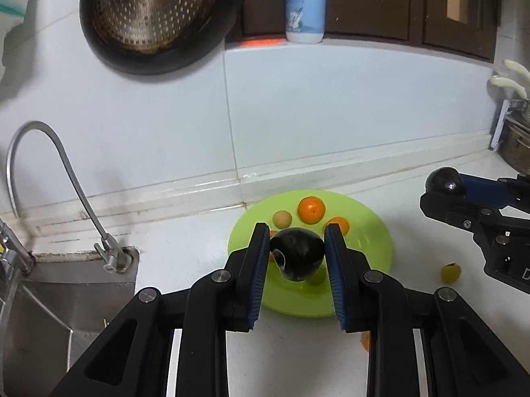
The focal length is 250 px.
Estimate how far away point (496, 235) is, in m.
0.087
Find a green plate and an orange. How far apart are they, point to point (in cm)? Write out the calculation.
Green plate: pixel (284, 296), depth ≈ 25.4 cm
Orange: pixel (311, 209), depth ≈ 35.0 cm
Offset in the image plane ≈ 9.3 cm
Depth offset = 35.0 - 25.4 = 9.6 cm
Total distance = √(offset in the image plane² + depth offset²) = √(9.3² + 9.6²) = 13.4 cm
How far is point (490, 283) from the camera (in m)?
0.247
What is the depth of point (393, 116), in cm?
43.7
